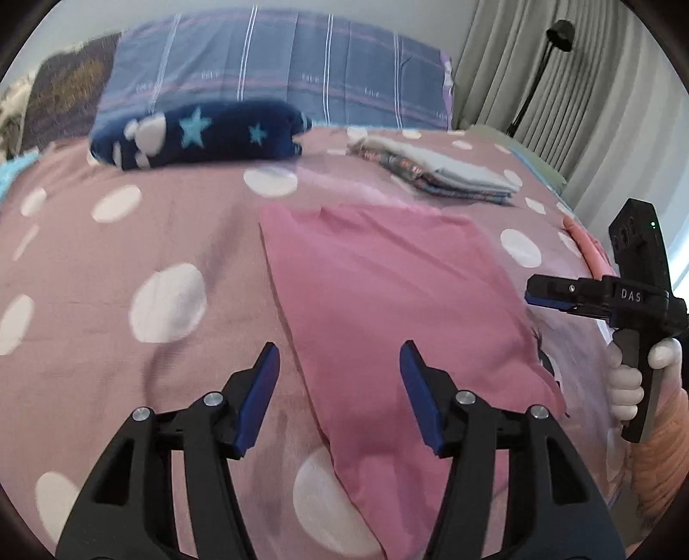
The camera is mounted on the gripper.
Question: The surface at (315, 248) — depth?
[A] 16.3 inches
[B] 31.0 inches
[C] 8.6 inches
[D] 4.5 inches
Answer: C

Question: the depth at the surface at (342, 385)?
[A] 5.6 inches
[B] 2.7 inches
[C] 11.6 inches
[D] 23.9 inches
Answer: A

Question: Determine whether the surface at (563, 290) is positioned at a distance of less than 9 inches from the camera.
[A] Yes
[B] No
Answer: A

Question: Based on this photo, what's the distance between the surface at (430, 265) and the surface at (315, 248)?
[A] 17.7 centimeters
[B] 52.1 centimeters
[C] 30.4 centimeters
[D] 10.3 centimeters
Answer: D

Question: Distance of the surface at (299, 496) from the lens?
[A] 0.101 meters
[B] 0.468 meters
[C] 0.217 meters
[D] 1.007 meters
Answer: A

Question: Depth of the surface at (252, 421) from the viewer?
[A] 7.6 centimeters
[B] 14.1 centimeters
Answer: A

